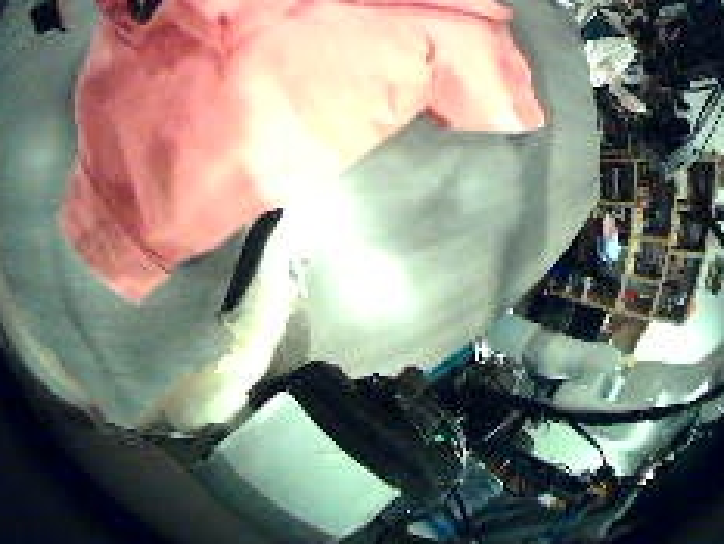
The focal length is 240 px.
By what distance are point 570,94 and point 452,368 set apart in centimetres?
74.2

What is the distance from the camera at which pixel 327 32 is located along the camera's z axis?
0.396 ft

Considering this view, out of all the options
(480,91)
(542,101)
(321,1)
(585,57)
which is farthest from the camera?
(585,57)

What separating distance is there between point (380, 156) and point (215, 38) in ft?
0.598

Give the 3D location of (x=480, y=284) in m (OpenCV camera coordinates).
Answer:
(0.178, 0.028, 0.347)

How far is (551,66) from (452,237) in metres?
0.476

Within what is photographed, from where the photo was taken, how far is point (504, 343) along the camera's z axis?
48.1 centimetres

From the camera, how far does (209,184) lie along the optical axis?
14.3 cm

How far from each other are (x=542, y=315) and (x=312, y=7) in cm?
253.4

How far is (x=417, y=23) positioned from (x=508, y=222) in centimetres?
32.1

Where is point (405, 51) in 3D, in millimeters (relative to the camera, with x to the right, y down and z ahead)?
(33, -182, 136)

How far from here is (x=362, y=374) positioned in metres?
0.310

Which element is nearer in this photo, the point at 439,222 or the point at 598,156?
the point at 439,222

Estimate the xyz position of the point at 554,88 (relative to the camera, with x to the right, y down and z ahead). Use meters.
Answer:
(0.422, -0.354, 0.290)

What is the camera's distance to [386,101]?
0.164 metres

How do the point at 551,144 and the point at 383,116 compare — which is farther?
the point at 551,144

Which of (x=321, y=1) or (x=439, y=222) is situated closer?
(x=321, y=1)

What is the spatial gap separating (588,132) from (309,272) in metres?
0.826

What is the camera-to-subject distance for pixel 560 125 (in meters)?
0.330

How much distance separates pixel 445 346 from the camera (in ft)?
1.189

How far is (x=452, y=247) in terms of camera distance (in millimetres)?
295

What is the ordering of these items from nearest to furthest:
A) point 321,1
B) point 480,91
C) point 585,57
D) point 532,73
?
point 321,1, point 480,91, point 532,73, point 585,57

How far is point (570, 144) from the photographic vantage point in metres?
0.366
